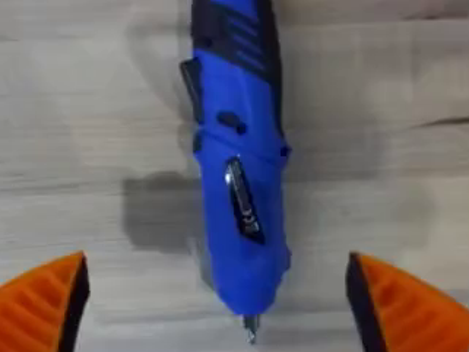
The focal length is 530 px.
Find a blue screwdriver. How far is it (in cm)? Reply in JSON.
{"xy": [231, 72], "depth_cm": 28.0}
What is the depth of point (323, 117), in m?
0.325
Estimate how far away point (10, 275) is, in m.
0.347
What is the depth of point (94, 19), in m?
0.306
